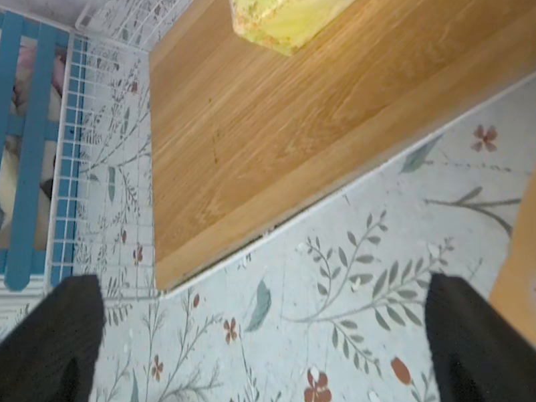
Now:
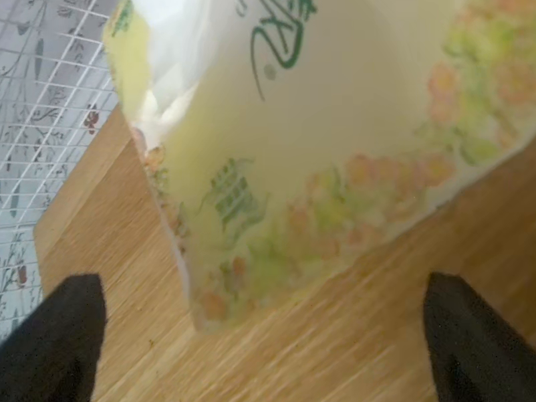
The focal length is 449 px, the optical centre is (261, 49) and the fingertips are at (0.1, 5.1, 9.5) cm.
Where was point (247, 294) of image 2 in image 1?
[256, 13]
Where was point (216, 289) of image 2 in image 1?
[245, 14]
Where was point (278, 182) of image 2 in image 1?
out of view
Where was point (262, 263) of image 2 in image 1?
[264, 0]
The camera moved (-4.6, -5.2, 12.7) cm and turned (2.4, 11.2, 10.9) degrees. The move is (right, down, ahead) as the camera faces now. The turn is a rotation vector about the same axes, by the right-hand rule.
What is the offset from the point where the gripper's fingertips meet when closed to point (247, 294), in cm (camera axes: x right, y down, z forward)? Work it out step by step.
In image 1: (256, 13)
Lens distortion: small, but non-square pixels can throw off triangulation
Estimated depth ≈ 10.0 cm
Right of the camera ≈ -0.3 cm
Down from the camera ≈ 5.1 cm
Offset = (right, down, depth) − fingertips = (-0.3, 5.1, 10.0) − (0.1, 5.1, 9.5) = (-0.4, 0.0, 0.5) cm
Between the fingers? yes
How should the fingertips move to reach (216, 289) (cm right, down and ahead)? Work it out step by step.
In image 1: (245, 14)
Lens distortion: small, but non-square pixels can throw off triangulation
Estimated depth ≈ 10.6 cm
Right of the camera ≈ -1.1 cm
Down from the camera ≈ 5.3 cm
Offset = (right, down, depth) − fingertips = (-1.1, 5.3, 10.6) − (0.1, 5.1, 9.5) = (-1.2, 0.2, 1.1) cm
Between the fingers? maybe
